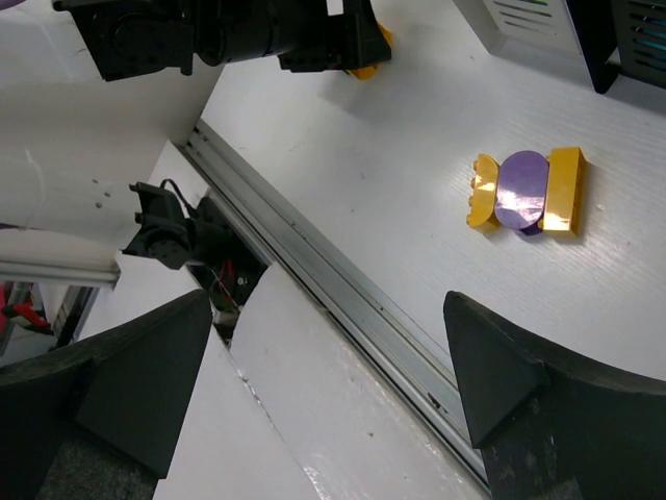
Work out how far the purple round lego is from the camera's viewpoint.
31.8 centimetres, roughly.
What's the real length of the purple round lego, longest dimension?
Roughly 6.3 centimetres.
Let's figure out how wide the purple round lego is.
Roughly 3.6 centimetres.
